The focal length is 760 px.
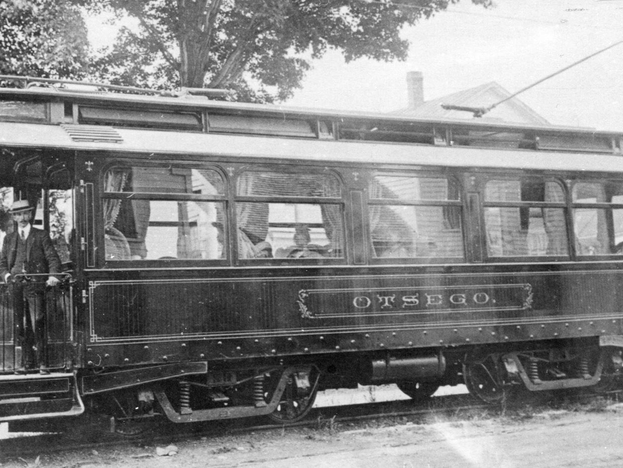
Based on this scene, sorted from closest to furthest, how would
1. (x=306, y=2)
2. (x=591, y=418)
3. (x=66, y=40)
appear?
(x=591, y=418), (x=66, y=40), (x=306, y=2)

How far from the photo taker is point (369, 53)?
13.6 meters

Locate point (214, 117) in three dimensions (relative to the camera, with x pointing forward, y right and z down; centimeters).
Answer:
(730, -94, -112)

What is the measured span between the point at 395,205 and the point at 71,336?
11.3 feet

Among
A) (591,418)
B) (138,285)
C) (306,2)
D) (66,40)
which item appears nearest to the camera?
(138,285)

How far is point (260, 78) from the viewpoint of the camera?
13.6m

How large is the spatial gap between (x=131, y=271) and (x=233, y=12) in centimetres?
697

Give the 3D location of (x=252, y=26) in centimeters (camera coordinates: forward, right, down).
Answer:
(1230, -95, -335)

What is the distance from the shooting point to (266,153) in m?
7.24

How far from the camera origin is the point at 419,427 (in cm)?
747

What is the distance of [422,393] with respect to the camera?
9067 mm

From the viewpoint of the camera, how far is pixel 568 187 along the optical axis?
8.90 m

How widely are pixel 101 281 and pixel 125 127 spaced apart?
1.44 m

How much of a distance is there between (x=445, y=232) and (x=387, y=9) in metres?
6.43

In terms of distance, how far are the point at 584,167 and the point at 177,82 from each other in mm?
6991

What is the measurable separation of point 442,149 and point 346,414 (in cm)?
302

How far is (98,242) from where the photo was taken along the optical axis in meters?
6.52

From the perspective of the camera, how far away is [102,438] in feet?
22.6

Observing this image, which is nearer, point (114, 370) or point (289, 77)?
point (114, 370)

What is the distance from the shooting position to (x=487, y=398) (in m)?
8.74

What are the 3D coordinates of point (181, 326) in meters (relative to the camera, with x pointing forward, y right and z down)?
(6.79, -1.17, 0.82)

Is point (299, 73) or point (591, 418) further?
point (299, 73)

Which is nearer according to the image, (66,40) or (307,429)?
(307,429)
